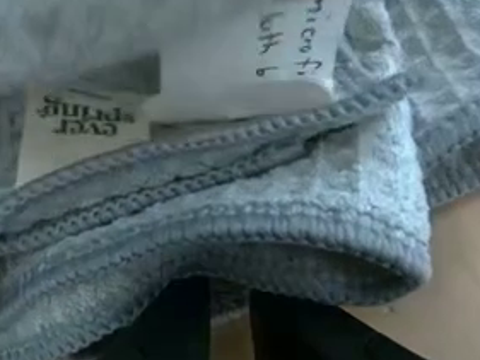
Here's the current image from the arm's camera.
Is the white tag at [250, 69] small enough across to fit between gripper fingers set to 3 cm?
(a) No (b) Yes
b
Is the white tag located up or down from the towel at [277, 203], as seen in the picture?
(a) up (b) down
a
